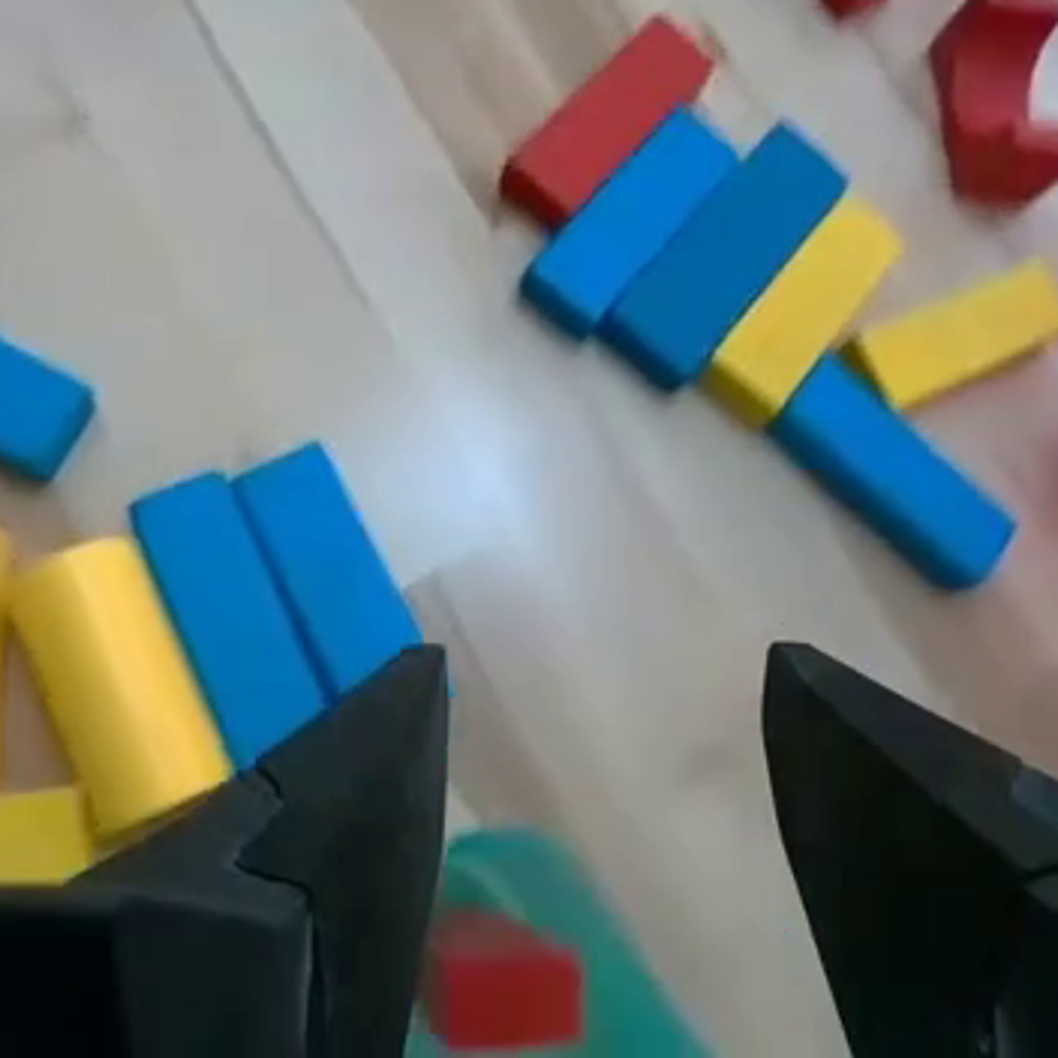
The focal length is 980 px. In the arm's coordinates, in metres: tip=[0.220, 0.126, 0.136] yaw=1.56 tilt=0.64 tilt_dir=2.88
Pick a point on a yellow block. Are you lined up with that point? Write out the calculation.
Yellow block: pixel (130, 716)
Going straight down, the gripper lands at: (446, 738)
Error right in the image ≈ -0.071 m
Error up in the image ≈ 0.002 m
Image right, in the arm's axes = (cos(yaw), sin(yaw)) = (cos(1.56), sin(1.56)) = (0.011, 1.000)
Image up, in the arm's axes = (-sin(yaw), cos(yaw)) = (-1.000, 0.011)
Move = error right · image right + error up · image up = -0.071 · (0.011, 1.000) + 0.002 · (-1.000, 0.011) = (-0.003, -0.071) m
Goal = tip + move = (0.220, 0.126) + (-0.003, -0.071) = (0.217, 0.055) m
Length of the move = √((-0.003)² + (-0.071)²) = 0.071 m
Lined up (within 0.02 m)? 0.071 ≥ 0.02, so no
